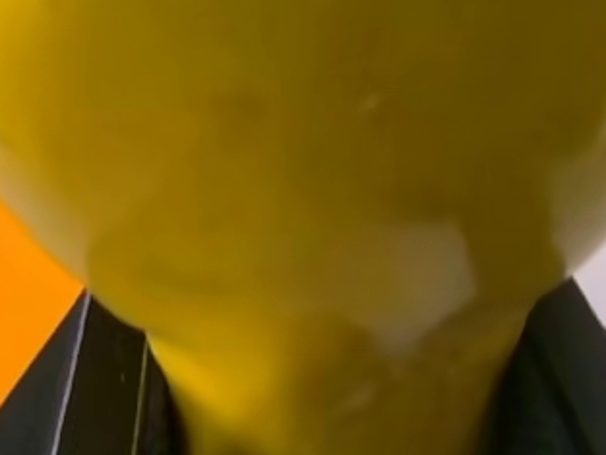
What's the distance from my viewpoint to the spot at pixel (146, 388), in inches? Just the number.
Answer: 2.4
How far does the camera sit from the spot at pixel (76, 423), in inches? Just the number.
Answer: 2.3
What's the z-distance of the spot at pixel (173, 401) from the camera, in inches? Just the number.
Answer: 2.6
how far is the spot at pixel (173, 401) from the spot at pixel (76, 423) in real life
In inches, please. Just the number.
Answer: 0.4
Camera-to-spot at pixel (570, 384) range, in inches? Just the number.
Answer: 2.5
